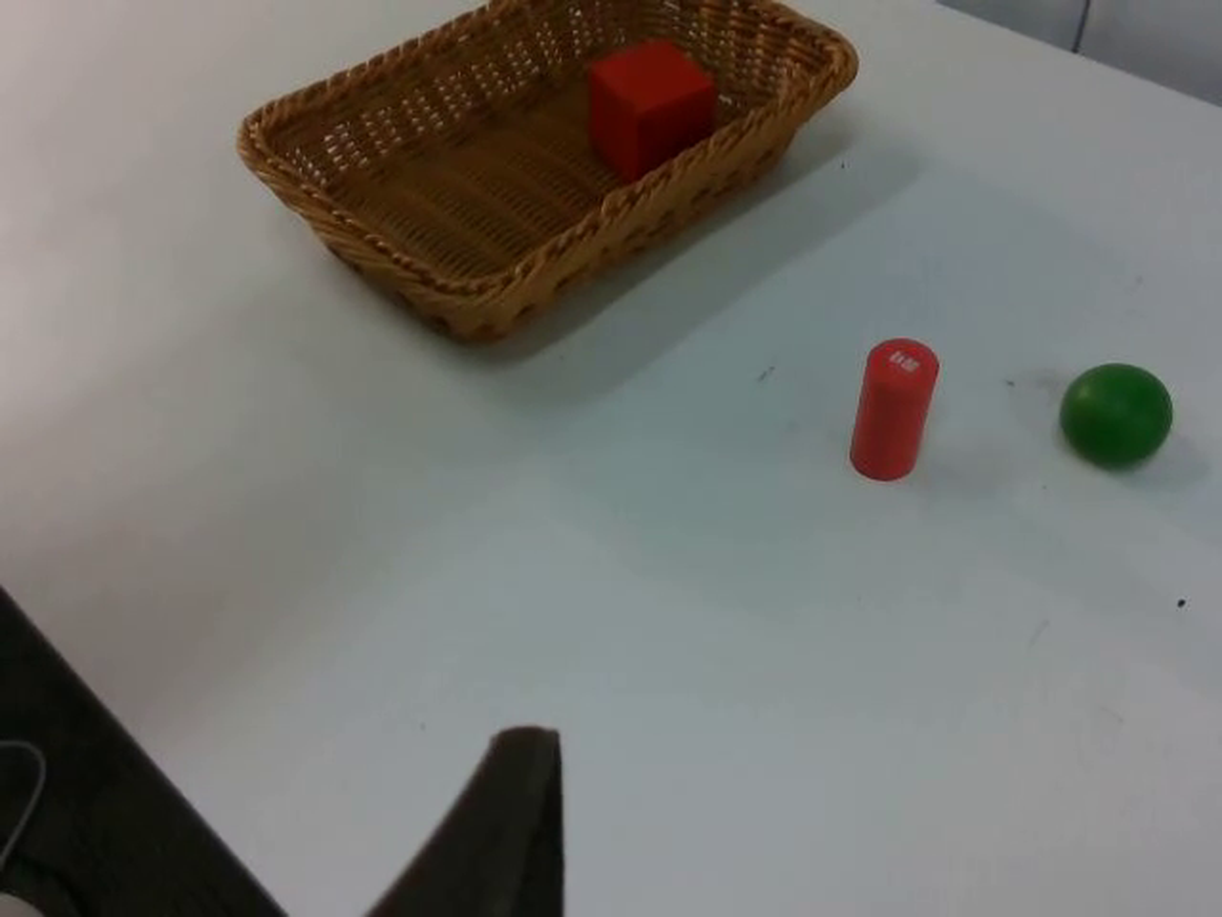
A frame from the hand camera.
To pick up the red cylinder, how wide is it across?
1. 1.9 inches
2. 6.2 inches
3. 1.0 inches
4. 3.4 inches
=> 3. 1.0 inches
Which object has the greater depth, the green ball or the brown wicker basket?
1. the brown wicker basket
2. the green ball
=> 1. the brown wicker basket
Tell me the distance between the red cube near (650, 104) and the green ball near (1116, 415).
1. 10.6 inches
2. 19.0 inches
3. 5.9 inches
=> 1. 10.6 inches
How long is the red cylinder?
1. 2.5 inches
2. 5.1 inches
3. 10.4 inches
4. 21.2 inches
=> 1. 2.5 inches
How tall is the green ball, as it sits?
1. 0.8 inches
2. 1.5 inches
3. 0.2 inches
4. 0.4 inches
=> 2. 1.5 inches
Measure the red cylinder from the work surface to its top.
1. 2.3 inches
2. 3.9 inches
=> 1. 2.3 inches
